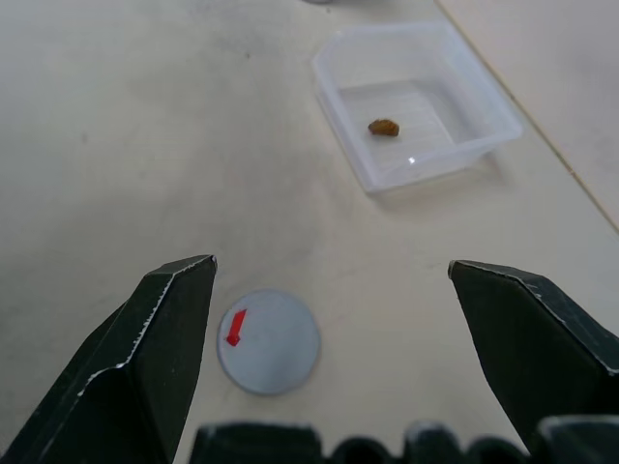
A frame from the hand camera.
Query: Looking at the picture, what's the actual width of the round grey lid?
Result: 5.0 centimeters
